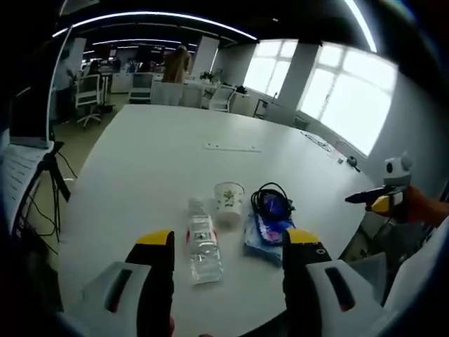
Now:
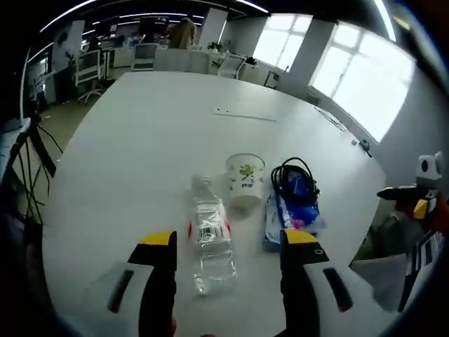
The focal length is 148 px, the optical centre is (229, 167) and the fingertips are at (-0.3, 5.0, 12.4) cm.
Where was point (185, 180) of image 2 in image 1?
[181, 201]
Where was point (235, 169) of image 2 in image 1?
[220, 194]
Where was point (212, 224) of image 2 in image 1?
[203, 230]
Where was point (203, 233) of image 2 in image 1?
[197, 237]
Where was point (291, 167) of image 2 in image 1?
[267, 190]
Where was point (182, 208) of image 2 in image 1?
[179, 221]
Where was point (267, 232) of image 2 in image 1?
[246, 241]
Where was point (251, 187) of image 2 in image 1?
[232, 206]
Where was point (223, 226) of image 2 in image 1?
[212, 235]
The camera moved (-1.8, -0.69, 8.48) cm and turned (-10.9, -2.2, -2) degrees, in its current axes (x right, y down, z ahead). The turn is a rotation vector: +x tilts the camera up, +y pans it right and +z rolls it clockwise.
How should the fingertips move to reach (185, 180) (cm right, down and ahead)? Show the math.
Match in image 1: (181, 201)
Lens distortion: small
With the camera's turn undone = (181, 201) rotated by (10.9, 2.2, 2) degrees = (188, 171)
Shift in y = 171 − 180 = -9 px, too small to triangulate
Depth by eye ≈ 25.8 cm
Right of the camera ≈ -7.9 cm
Down from the camera ≈ 2.5 cm
Offset = (right, down, depth) − fingertips = (-7.9, 2.5, 25.8) − (-0.3, 5.0, 12.4) = (-7.6, -2.5, 13.4) cm
Between the fingers? no
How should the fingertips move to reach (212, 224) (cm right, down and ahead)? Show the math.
Match in image 1: (203, 230)
Lens distortion: too large to triangulate
Depth by eye ≈ 16.2 cm
Right of the camera ≈ -1.9 cm
Down from the camera ≈ 6.6 cm
Offset = (right, down, depth) − fingertips = (-1.9, 6.6, 16.2) − (-0.3, 5.0, 12.4) = (-1.6, 1.6, 3.8) cm
Between the fingers? no
